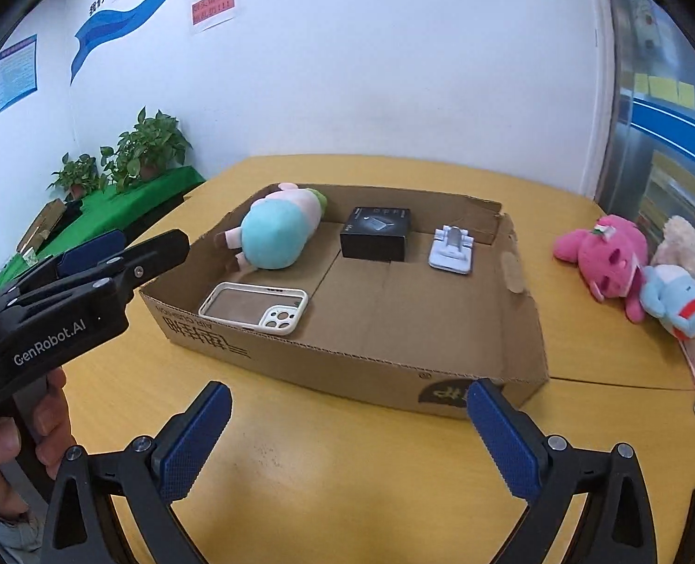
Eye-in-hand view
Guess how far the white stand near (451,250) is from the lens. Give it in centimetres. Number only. 41.7
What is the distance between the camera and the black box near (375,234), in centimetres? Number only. 41.9
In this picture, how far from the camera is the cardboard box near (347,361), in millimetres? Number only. 224
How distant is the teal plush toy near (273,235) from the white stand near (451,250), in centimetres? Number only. 26.4
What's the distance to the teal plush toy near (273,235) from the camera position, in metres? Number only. 0.375
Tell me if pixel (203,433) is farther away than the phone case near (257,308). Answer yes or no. No.
